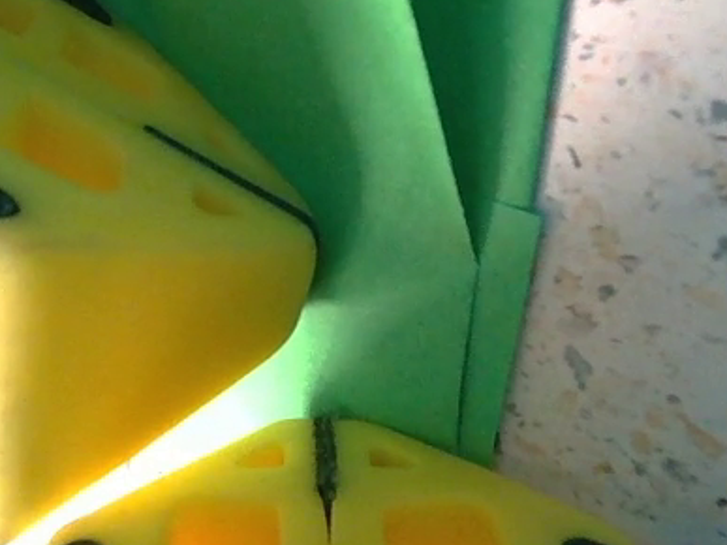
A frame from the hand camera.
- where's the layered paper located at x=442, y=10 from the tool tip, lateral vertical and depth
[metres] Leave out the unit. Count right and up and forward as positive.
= (0.01, 0.06, 0.00)
